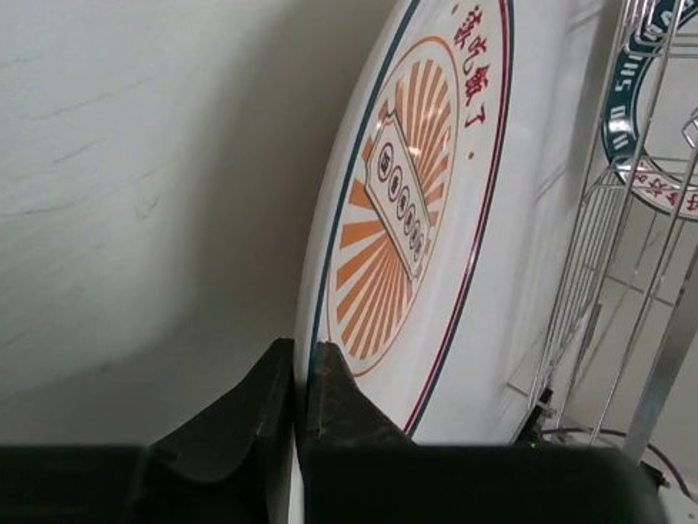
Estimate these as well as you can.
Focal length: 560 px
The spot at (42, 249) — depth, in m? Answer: 0.098 m
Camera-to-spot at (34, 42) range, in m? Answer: 0.087 m
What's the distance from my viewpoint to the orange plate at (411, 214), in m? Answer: 0.203 m
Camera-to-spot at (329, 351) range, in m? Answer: 0.129 m
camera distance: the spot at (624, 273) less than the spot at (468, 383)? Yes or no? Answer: No
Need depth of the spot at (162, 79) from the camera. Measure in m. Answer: 0.109 m
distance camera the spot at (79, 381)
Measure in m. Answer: 0.113 m
